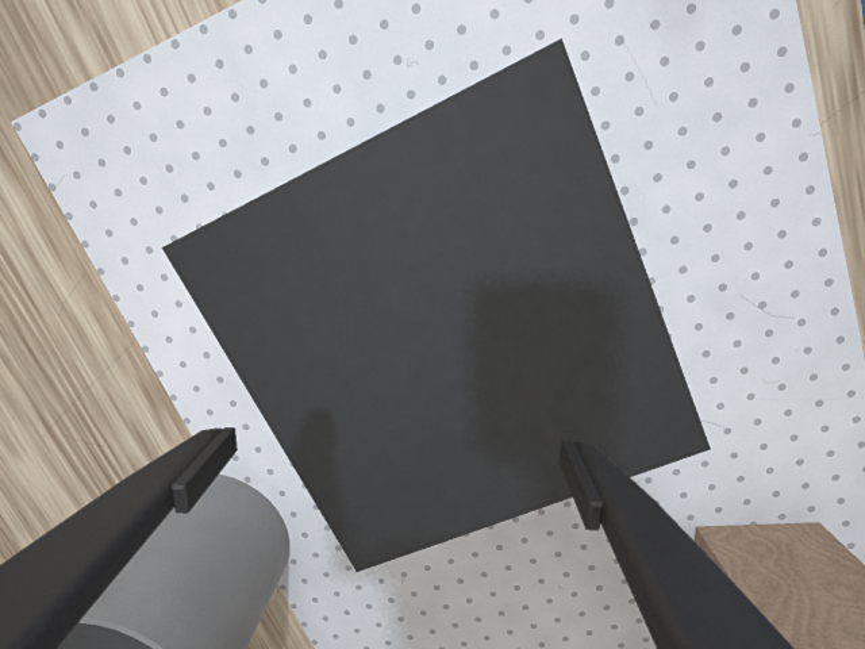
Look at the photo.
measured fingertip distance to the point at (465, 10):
18.6 cm.
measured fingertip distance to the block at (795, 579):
23.1 cm.
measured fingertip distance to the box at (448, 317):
6.0 cm.
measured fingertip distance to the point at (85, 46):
23.9 cm.
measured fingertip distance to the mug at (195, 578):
17.1 cm.
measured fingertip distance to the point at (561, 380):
7.3 cm.
